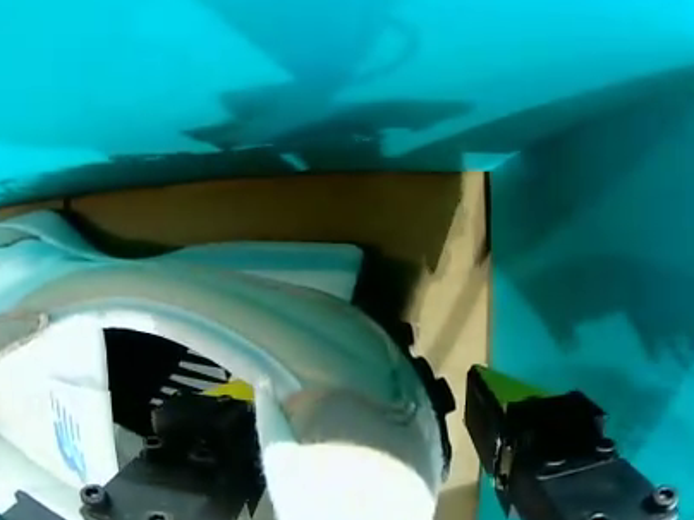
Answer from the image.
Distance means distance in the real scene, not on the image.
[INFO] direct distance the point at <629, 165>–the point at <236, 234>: 14.3cm.
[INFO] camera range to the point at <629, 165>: 6.6cm.
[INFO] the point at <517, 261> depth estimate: 12.9cm.
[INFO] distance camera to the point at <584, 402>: 7.0cm.
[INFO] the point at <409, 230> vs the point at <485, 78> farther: The point at <409, 230>.
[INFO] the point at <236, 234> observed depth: 14.9cm.
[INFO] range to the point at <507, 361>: 13.8cm.
